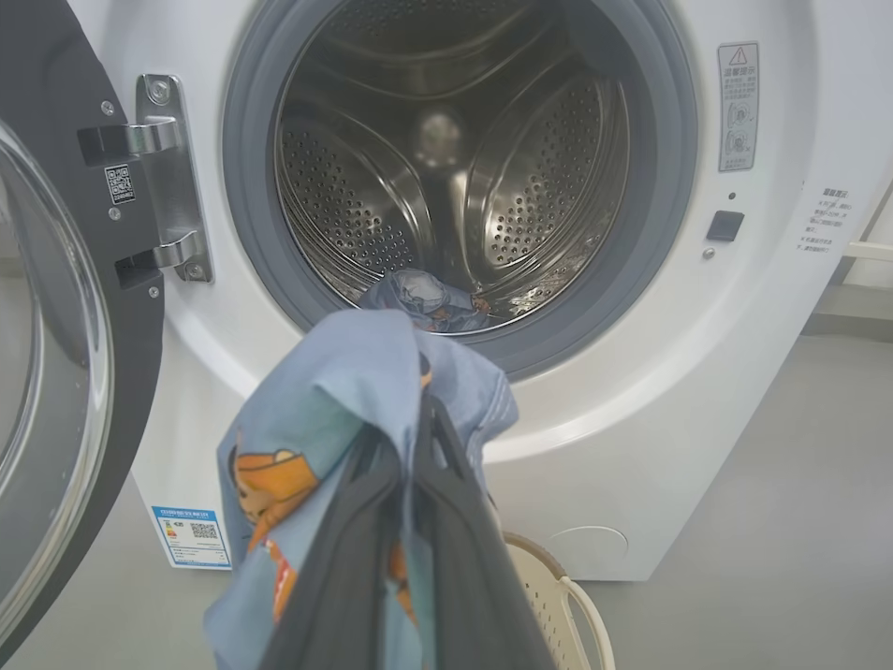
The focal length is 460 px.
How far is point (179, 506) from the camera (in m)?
0.449
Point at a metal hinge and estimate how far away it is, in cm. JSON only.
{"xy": [152, 141], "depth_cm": 26.2}
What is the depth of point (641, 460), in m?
0.422
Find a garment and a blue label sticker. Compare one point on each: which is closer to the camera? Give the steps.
Garment: pixel (443, 307), depth ≈ 40.5 cm
Blue label sticker: pixel (189, 525), depth ≈ 46.4 cm
Depths: 40.5 < 46.4
Closer to the camera: garment
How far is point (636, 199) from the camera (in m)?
0.325
